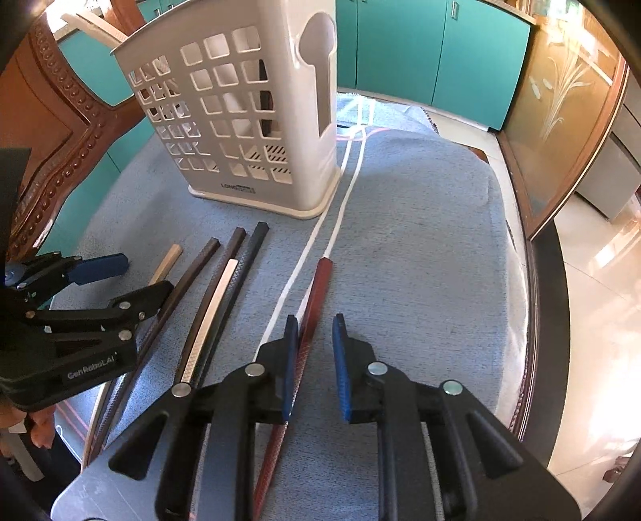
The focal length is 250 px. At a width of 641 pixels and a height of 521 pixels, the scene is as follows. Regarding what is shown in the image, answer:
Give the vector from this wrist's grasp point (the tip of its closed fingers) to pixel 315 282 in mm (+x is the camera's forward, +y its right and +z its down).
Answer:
(10, -2, -24)

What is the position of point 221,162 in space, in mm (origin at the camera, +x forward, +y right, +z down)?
(148, -64, -66)

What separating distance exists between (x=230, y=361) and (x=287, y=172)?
11.3 cm

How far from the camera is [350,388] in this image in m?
0.069

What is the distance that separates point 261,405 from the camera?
65mm

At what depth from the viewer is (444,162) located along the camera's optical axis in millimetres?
166

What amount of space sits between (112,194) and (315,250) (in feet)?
0.725

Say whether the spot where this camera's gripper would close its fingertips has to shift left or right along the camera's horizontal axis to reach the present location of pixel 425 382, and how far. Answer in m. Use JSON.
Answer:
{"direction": "right", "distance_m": 0.055}

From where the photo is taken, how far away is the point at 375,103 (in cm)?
22.1

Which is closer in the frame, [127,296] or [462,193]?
[127,296]

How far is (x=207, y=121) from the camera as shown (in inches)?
4.62

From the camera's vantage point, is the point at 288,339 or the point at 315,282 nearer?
the point at 288,339

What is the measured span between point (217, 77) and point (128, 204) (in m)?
0.172

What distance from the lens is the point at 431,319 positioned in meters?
0.124

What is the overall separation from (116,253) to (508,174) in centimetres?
128.8

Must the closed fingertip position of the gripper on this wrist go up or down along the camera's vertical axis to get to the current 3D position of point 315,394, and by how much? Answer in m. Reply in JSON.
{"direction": "down", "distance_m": 0.031}

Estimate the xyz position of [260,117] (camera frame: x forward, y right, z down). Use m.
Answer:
(0.108, -0.029, -0.072)

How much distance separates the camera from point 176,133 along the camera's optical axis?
13.6cm

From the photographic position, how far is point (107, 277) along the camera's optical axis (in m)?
0.142

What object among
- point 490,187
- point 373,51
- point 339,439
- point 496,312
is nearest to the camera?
point 339,439

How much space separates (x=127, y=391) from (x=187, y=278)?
0.094 metres

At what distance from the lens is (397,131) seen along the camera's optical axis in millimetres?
194

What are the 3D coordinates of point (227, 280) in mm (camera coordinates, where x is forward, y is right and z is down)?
(144, -55, 13)

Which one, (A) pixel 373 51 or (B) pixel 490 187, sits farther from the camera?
(A) pixel 373 51

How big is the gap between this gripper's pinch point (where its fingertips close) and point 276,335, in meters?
0.024

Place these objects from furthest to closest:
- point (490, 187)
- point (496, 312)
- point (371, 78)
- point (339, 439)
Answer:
1. point (371, 78)
2. point (490, 187)
3. point (496, 312)
4. point (339, 439)

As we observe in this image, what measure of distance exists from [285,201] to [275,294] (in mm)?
64
